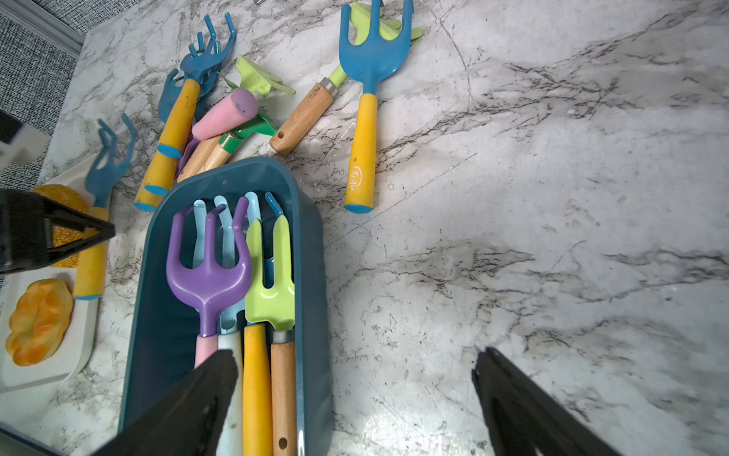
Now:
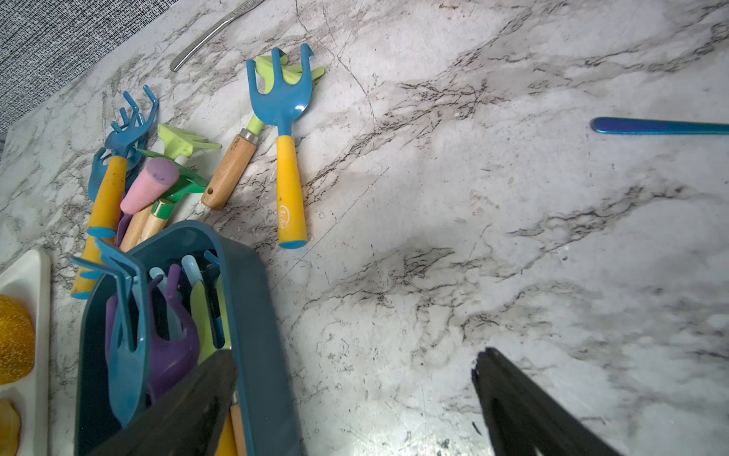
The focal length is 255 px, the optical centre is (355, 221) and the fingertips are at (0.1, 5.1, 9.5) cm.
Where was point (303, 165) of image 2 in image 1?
[380, 130]
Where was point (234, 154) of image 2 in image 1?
[311, 103]
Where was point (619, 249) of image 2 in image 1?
out of view
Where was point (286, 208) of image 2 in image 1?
[359, 170]
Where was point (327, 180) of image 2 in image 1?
[403, 152]
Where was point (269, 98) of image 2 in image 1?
[359, 51]
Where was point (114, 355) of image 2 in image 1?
[175, 269]
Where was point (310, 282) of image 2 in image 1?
[366, 250]
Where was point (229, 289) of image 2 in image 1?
[299, 236]
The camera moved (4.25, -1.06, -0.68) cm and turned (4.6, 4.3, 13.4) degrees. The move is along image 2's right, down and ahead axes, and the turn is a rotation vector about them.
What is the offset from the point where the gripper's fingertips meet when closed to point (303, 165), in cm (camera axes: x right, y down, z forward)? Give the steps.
Same point in image 1: (380, 130)
Lens distortion: small
Without the rotation = (380, 130) rotated by (-4.6, -4.3, -13.4) degrees = (342, 151)
Disparity in x = 342 - 303 = 39 px
Pixels from centre = 342 - 355 = -13 px
Depth = (focal length * move right - pixels from centre * move ahead) / disparity = (255 * 4.25 - (-13) * (-0.68)) / 39 = (1083.75 - 8.84) / 39 = 1074.91 / 39 = 27.6 cm
Right of the camera: about -5.6 cm
Down from the camera: about -5.6 cm
From the fingertips = (right, down, depth) - fingertips = (-5.6, -5.6, 27.6) - (0.1, 5.1, 9.5) = (-5.7, -10.7, 18.1) cm
Would closing now pinch that exact spot? no
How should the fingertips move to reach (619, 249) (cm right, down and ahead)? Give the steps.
Same point in image 1: out of view, so can't triangulate
Estimated depth: about 16.6 cm
Right of the camera: about 17.3 cm
Down from the camera: about 1.7 cm
From the fingertips = (right, down, depth) - fingertips = (17.3, 1.7, 16.6) - (0.1, 5.1, 9.5) = (17.2, -3.4, 7.1) cm
Would closing now pinch that exact spot? no
